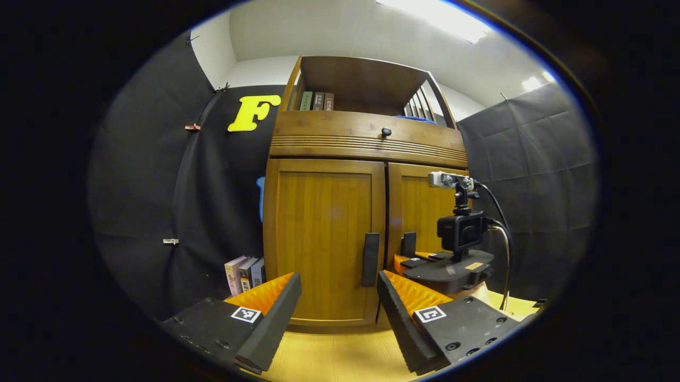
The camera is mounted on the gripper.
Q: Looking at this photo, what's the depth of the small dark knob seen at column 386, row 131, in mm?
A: 383mm.
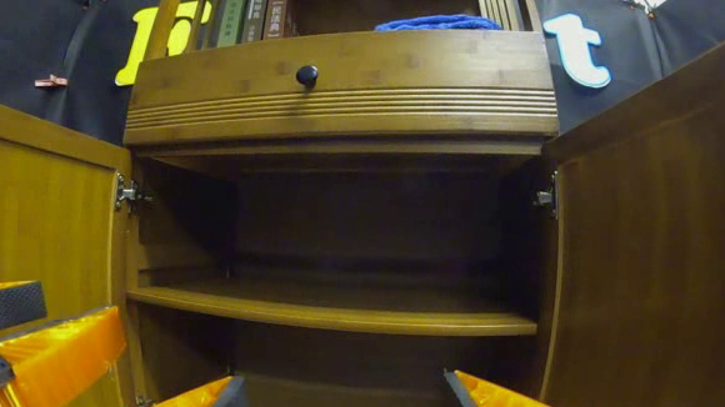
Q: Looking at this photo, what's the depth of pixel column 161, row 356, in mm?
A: 520mm.
